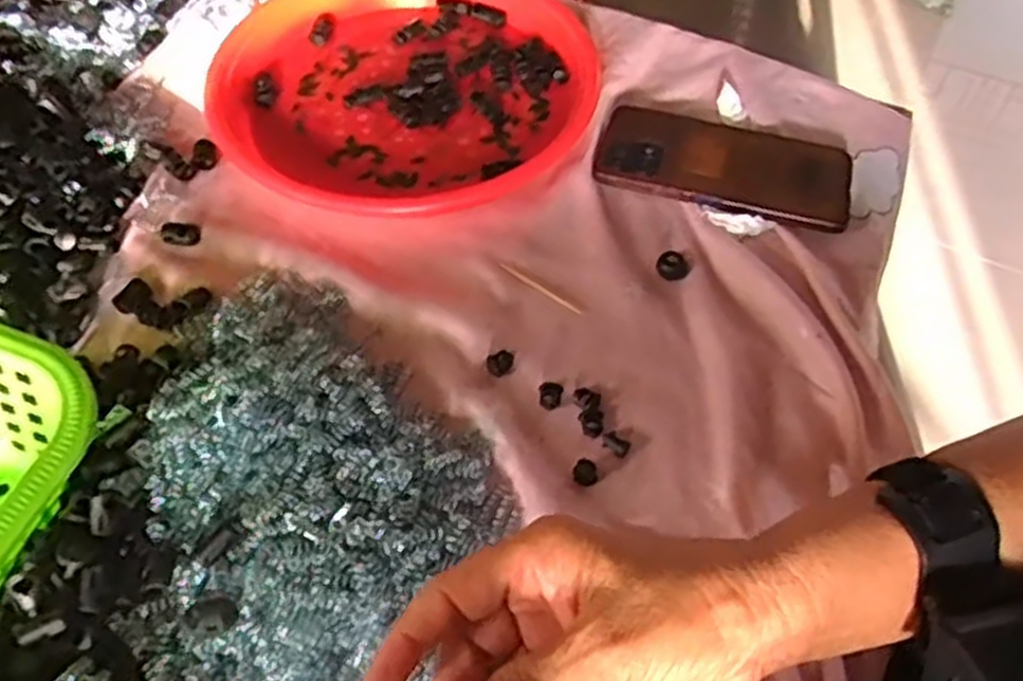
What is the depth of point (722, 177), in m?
0.53
